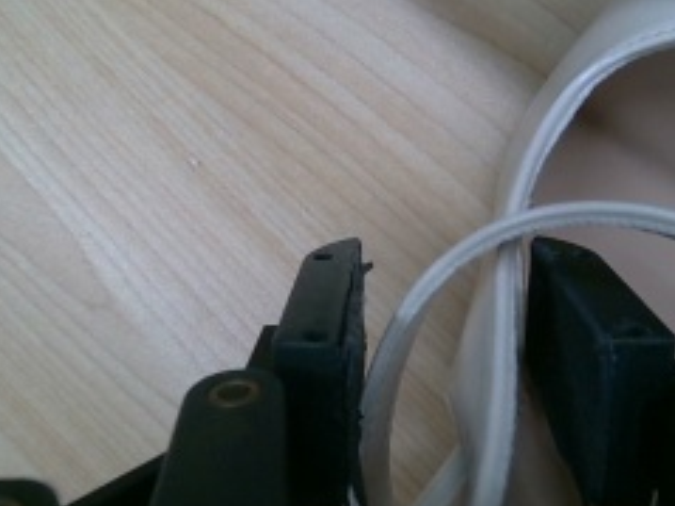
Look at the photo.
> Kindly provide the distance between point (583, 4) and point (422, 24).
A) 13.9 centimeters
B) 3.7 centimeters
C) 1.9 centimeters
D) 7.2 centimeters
B) 3.7 centimeters
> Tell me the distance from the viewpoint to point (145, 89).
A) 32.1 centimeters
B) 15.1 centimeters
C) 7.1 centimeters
B) 15.1 centimeters
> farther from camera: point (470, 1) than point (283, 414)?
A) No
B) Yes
B) Yes
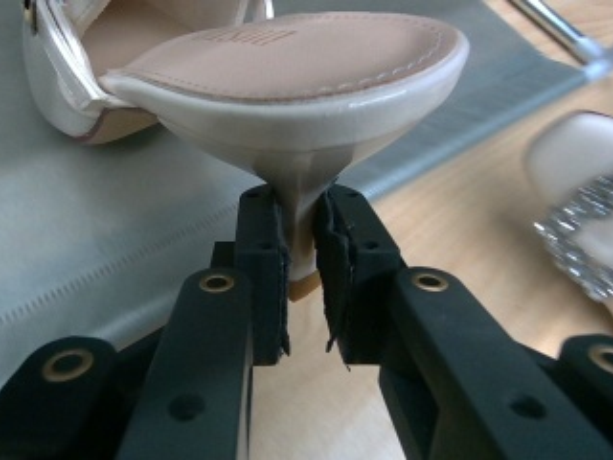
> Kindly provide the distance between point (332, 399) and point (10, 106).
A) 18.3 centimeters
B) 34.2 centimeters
A) 18.3 centimeters
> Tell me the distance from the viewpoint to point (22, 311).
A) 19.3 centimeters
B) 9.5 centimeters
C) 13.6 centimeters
C) 13.6 centimeters
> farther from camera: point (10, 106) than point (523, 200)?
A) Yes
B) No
B) No
